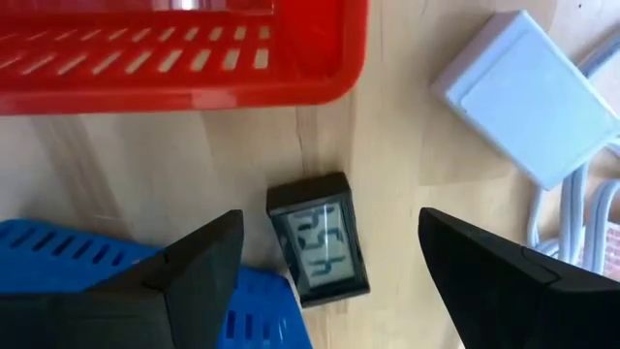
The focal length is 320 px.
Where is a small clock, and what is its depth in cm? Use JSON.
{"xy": [311, 213], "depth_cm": 13.1}
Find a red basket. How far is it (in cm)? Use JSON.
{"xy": [104, 54], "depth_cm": 7.6}
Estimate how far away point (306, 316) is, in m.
0.18
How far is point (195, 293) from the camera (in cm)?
6.8
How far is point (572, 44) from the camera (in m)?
0.12
